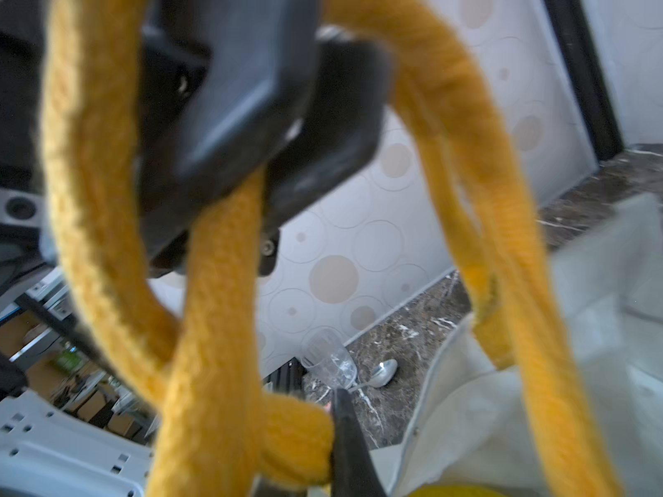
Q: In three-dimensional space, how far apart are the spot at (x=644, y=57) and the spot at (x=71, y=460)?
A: 860 mm
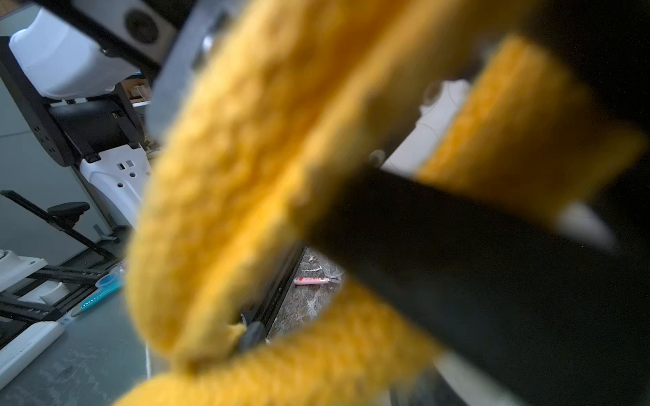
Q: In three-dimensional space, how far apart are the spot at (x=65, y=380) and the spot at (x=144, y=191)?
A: 384 mm
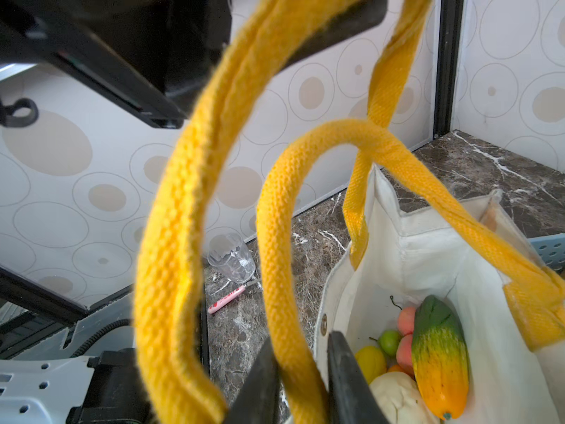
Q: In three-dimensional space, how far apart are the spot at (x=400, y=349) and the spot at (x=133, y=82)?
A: 335 mm
